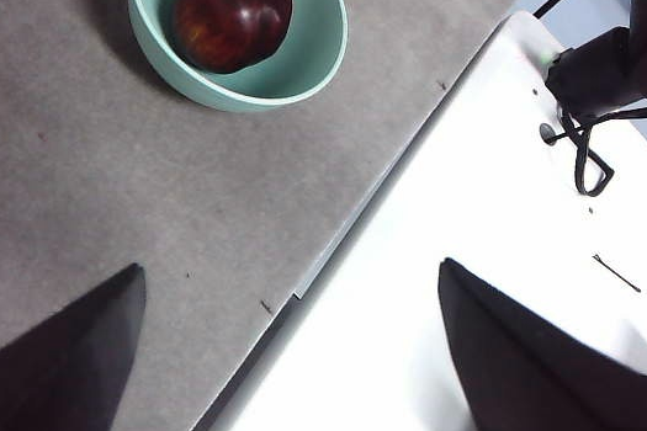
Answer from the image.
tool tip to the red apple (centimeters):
18.6
